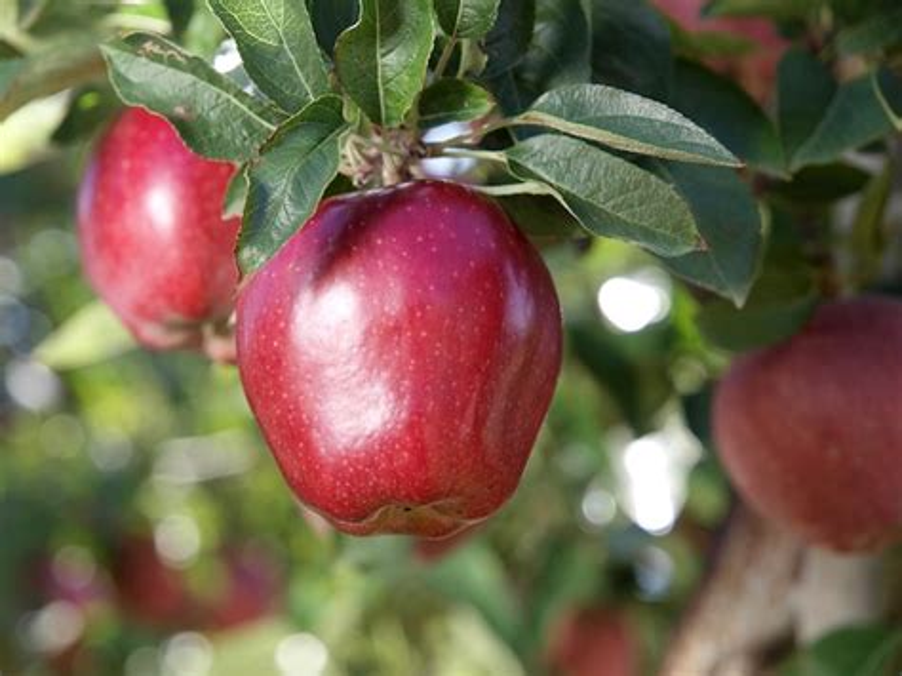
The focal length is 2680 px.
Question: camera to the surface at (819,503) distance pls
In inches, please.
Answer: 31.7

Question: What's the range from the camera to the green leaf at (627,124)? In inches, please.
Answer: 23.8

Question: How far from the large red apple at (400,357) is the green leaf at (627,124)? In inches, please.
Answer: 2.9

